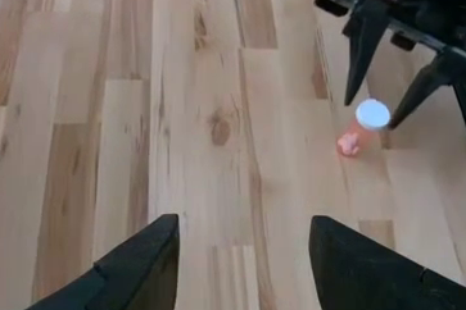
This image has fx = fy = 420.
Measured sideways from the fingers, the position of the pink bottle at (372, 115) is 118 mm right.
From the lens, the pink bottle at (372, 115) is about 338 mm away.
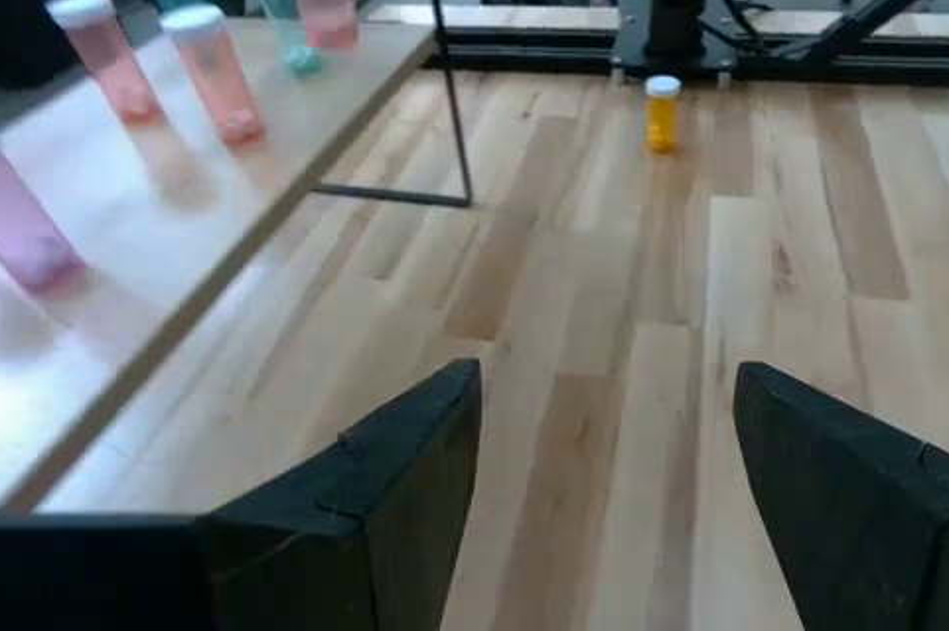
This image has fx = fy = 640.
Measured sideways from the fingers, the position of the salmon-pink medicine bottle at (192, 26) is 184 mm left.
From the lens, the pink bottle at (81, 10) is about 312 mm away.
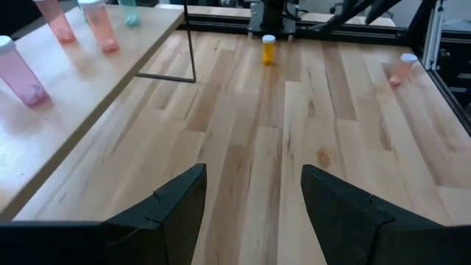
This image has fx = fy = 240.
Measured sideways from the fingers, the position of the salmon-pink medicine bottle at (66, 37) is 246 mm left.
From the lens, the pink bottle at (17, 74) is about 218 mm away.
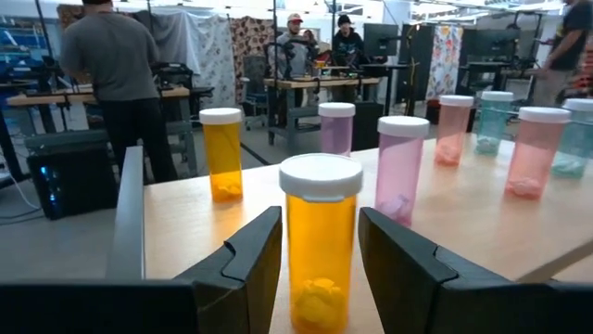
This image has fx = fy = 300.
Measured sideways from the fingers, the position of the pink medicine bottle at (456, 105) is 129 mm right.
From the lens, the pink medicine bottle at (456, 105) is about 264 mm away.
